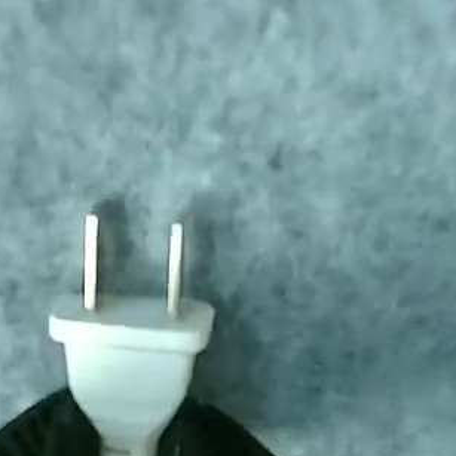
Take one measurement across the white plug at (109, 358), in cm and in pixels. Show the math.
Real span ≈ 2.5 cm
Edges: (53, 339), (187, 385)
Span in pixels = √((187 - 53)² + (385 - 339)²) = 142 px
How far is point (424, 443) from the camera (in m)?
0.12
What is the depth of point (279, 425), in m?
0.12
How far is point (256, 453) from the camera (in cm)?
10.5
